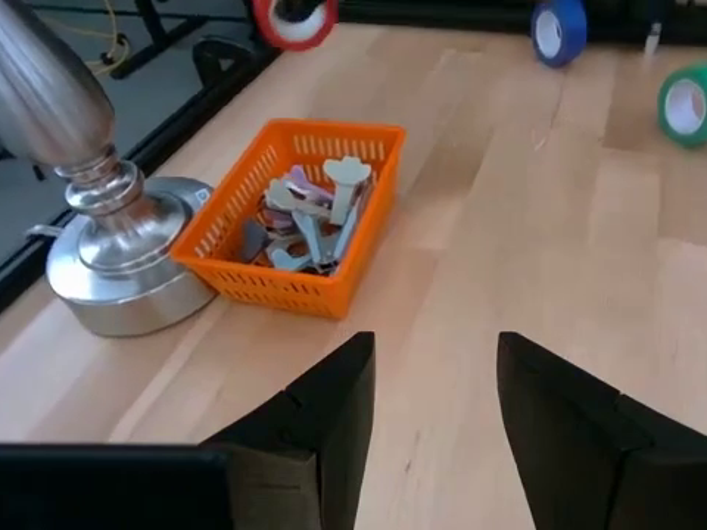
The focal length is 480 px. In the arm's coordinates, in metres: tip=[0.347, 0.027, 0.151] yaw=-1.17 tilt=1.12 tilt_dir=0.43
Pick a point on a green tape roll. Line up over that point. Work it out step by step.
Green tape roll: at (701, 90)
Where the gripper would land: below the picture
Error right in the picture ≈ 0.228 m
Error up in the picture ≈ 0.297 m
Picture right, in the arm's axes = (cos(yaw), sin(yaw)) = (cos(-1.17), sin(-1.17)) = (0.390, -0.921)
Picture up, in the arm's axes = (-sin(yaw), cos(yaw)) = (0.921, 0.390)
Move = error right · picture right + error up · picture up = 0.228 · (0.390, -0.921) + 0.297 · (0.921, 0.390) = (0.362, -0.094) m
Goal = tip + move = (0.347, 0.027) + (0.362, -0.094) = (0.709, -0.067) m
Distance to move = √(0.362² + (-0.094)²) = 0.374 m
Already lined up (within 0.02 m)? 0.374 ≥ 0.02, so no
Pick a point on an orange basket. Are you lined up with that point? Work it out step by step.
Orange basket: at (292, 142)
Where the gripper would land: below the picture
Error right in the picture ≈ -0.096 m
Error up in the picture ≈ 0.275 m
Picture right, in the arm's axes = (cos(yaw), sin(yaw)) = (cos(-1.17), sin(-1.17)) = (0.390, -0.921)
Picture up, in the arm's axes = (-sin(yaw), cos(yaw)) = (0.921, 0.390)
Move = error right · picture right + error up · picture up = -0.096 · (0.390, -0.921) + 0.275 · (0.921, 0.390) = (0.216, 0.196) m
Goal = tip + move = (0.347, 0.027) + (0.216, 0.196) = (0.563, 0.223) m
Distance to move = √(0.216² + 0.196²) = 0.292 m
Lined up (within 0.02 m)? 0.292 ≥ 0.02, so no
